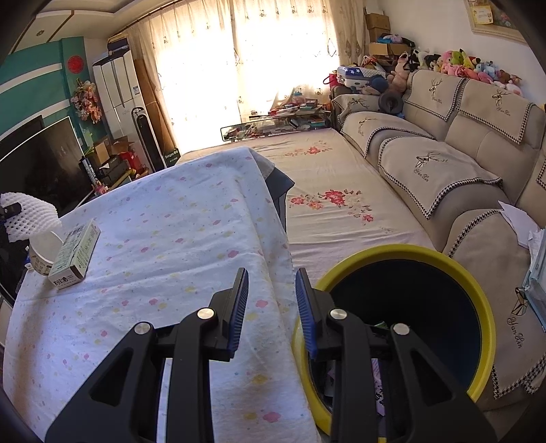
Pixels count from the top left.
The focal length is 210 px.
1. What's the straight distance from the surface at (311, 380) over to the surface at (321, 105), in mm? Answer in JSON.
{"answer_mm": 2614}
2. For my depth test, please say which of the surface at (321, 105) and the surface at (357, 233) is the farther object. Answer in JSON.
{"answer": "surface at (321, 105)"}
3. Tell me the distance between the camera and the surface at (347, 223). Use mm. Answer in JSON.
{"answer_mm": 953}
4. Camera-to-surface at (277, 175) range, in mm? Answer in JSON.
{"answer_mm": 412}
